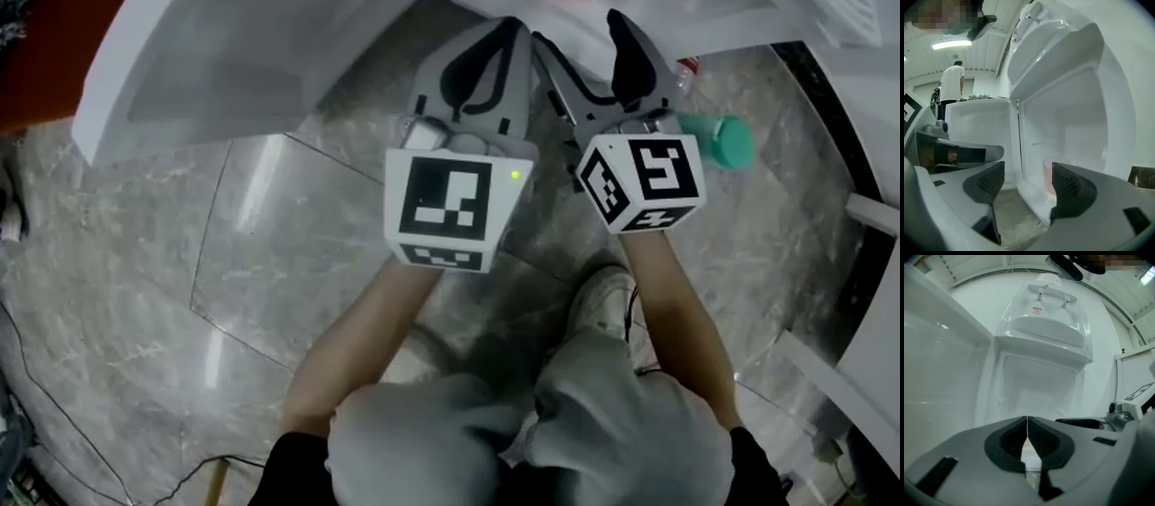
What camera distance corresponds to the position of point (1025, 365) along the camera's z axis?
32.9 centimetres

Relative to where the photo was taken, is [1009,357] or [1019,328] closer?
[1019,328]

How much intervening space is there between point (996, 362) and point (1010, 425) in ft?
0.548

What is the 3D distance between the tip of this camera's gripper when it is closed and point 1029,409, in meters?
0.254

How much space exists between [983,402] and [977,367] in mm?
86

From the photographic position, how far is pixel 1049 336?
0.529 feet

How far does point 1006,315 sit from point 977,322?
10.4 centimetres

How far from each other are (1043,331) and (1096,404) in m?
0.668

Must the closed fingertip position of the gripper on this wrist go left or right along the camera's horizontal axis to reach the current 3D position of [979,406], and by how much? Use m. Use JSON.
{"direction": "left", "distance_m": 0.127}

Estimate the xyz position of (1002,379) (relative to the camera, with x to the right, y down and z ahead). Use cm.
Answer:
(-8.1, -0.2, 21.3)

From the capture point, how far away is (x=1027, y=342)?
0.563 feet

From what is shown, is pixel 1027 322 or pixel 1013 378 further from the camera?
pixel 1013 378

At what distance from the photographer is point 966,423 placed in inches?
5.19

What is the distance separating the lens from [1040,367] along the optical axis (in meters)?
0.345

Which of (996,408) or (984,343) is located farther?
(996,408)

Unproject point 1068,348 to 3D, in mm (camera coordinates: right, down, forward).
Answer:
(99, -82, 167)

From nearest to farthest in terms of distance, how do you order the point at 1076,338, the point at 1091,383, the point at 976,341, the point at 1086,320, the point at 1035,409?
the point at 976,341 < the point at 1076,338 < the point at 1086,320 < the point at 1035,409 < the point at 1091,383

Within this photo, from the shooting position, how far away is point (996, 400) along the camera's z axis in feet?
0.660

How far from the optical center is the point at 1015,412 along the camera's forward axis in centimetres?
34.0

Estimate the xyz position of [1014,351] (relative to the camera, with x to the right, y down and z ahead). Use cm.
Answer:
(-4.4, -8.2, 20.1)

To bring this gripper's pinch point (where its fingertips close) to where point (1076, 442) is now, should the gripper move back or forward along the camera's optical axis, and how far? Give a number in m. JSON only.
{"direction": "back", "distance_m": 0.072}

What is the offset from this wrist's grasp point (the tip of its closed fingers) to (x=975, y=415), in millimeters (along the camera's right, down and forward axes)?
(-135, 30, 32)

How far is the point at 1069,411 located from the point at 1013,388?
25.3 centimetres

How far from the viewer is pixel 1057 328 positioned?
0.480 ft

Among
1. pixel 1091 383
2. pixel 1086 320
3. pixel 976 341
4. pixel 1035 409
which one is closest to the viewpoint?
pixel 976 341

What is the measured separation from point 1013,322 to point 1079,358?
20.4cm

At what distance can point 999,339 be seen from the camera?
17.1 centimetres
